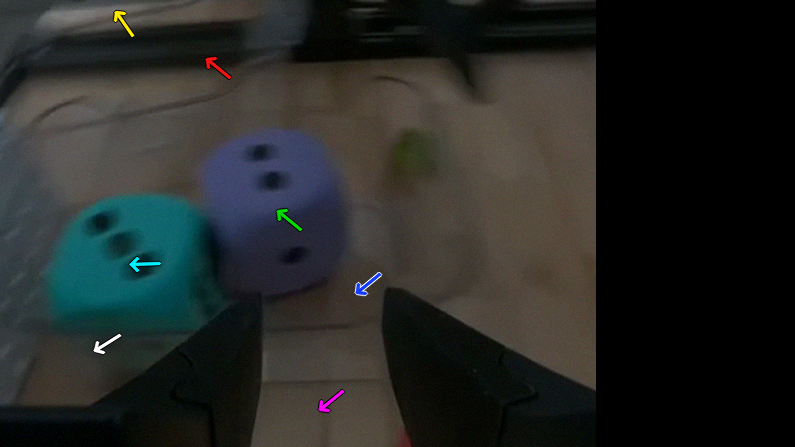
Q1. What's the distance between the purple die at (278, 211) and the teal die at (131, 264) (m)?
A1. 0.084m

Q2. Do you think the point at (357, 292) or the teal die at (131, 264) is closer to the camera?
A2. the teal die at (131, 264)

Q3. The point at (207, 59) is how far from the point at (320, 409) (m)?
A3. 0.395m

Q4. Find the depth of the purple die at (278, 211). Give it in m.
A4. 0.262m

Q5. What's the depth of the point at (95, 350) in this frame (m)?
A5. 0.261m

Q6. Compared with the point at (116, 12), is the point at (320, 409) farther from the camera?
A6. no

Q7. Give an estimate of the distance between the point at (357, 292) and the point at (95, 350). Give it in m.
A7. 0.169m

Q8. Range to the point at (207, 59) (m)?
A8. 0.512m

